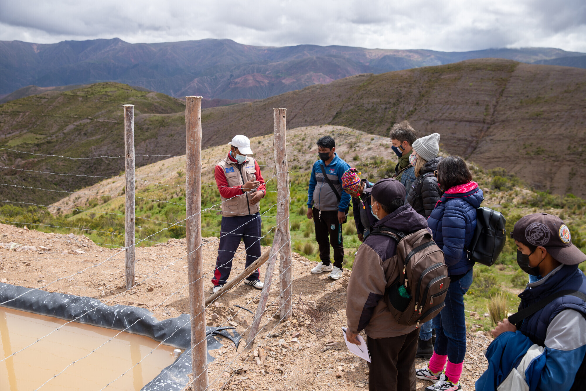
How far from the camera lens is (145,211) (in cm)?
1395

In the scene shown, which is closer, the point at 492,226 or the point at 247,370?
the point at 492,226

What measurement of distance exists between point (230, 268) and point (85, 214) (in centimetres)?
1342

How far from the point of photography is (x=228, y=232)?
498cm

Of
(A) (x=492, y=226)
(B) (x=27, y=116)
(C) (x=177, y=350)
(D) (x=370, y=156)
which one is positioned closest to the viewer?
(A) (x=492, y=226)

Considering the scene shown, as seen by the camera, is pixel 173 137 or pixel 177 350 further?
pixel 173 137

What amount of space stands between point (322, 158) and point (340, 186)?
0.48 m

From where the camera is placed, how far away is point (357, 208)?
4.32 metres

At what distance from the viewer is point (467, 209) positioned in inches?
114

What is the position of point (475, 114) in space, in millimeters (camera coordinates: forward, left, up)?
(47406, -23935, 10557)

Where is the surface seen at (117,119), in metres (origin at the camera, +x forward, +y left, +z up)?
(72.06, 35.04, 15.06)

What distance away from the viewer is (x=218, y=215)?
39.4 ft

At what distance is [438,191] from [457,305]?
3.37ft

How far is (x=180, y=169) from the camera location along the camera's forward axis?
76.5 ft

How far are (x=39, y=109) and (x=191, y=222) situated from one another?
9498 centimetres

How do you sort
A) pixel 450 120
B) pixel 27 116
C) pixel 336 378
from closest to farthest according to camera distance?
pixel 336 378 → pixel 450 120 → pixel 27 116

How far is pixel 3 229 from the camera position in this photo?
24.8 ft

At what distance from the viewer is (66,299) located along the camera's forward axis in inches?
187

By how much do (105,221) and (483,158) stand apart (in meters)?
37.0

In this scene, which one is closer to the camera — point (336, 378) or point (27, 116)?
point (336, 378)

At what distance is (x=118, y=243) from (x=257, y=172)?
218 inches

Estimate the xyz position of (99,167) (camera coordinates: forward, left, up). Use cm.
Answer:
(5309, 2840, 404)

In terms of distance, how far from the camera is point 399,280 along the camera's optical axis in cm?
227
